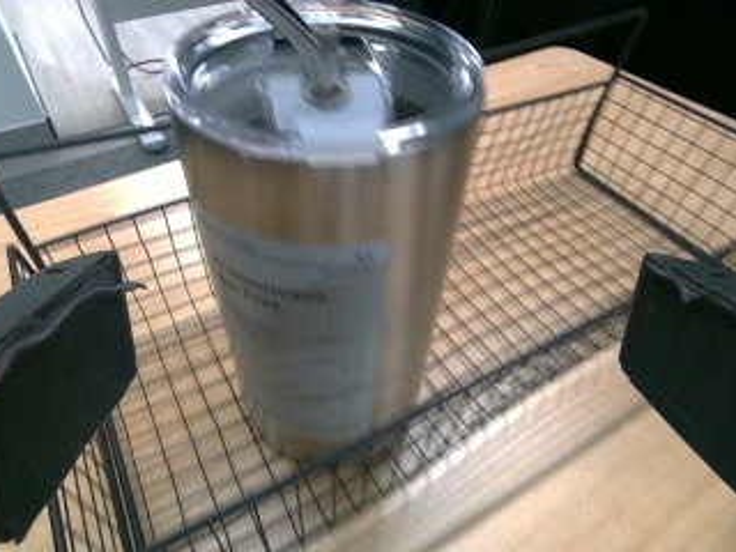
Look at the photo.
camera depth of the spot at x=415, y=316:
16.4 cm
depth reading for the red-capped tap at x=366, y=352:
Not in the image
pixel of the tumbler:
x=330, y=231
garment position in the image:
Not in view
camera-to-spot at x=180, y=468 distance:
22.1 cm
